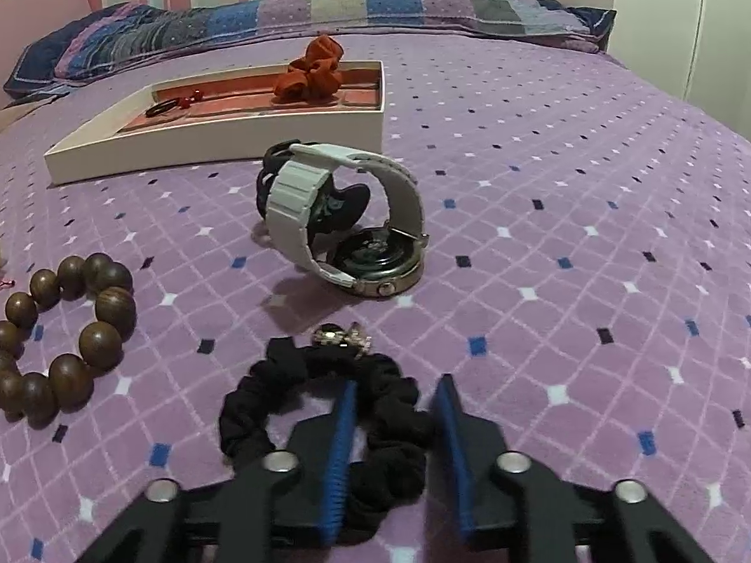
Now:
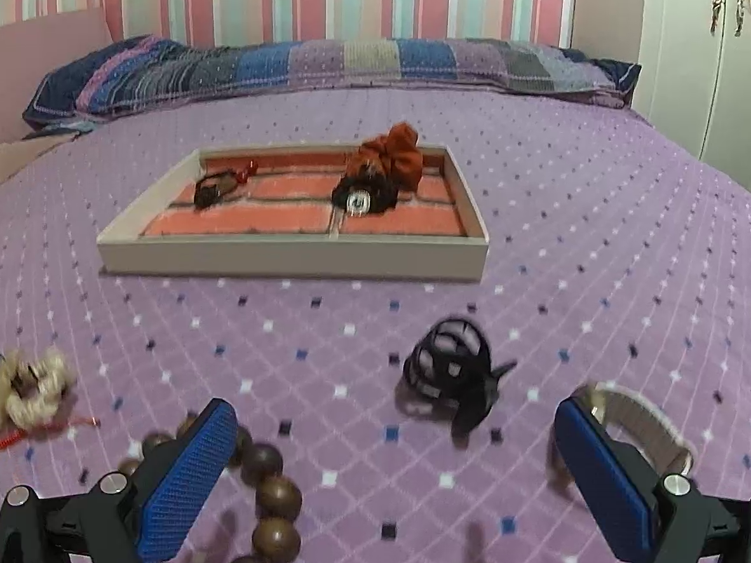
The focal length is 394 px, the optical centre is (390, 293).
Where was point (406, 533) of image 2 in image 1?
[222, 349]
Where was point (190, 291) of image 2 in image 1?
[114, 183]
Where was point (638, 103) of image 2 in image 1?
[615, 50]
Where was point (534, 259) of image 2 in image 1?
[447, 139]
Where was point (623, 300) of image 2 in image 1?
[538, 168]
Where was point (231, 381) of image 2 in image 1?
[120, 235]
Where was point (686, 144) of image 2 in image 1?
[666, 92]
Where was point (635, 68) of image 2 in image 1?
[610, 13]
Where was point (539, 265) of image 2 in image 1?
[450, 143]
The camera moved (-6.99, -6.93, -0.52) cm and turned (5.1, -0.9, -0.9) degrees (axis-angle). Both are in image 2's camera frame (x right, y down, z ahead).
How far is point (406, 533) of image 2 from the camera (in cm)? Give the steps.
Same point in image 1: (222, 349)
Lens distortion: too large to triangulate
Depth by eye ~ 14.4 cm
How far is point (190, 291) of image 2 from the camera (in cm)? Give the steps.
Same point in image 1: (114, 183)
Lens distortion: too large to triangulate
Depth by eye ~ 27.1 cm
